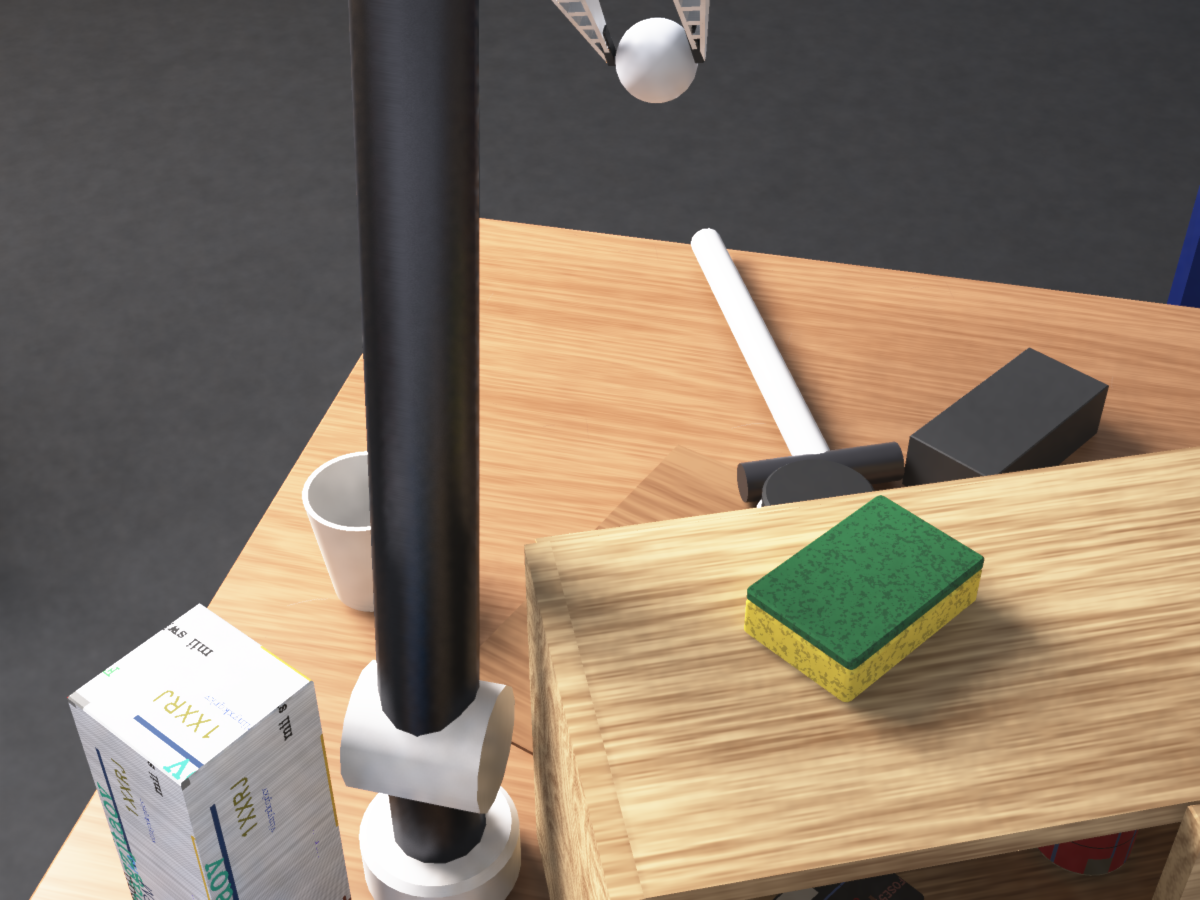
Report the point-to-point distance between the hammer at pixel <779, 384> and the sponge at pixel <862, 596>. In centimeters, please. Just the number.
48.0
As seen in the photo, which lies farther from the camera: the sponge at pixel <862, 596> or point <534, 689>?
point <534, 689>
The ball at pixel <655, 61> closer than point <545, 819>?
Nope.
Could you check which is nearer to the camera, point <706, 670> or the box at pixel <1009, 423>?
point <706, 670>
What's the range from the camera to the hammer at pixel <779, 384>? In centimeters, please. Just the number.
111.0
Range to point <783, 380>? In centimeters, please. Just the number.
111.3
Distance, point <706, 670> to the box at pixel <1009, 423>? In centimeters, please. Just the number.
47.8
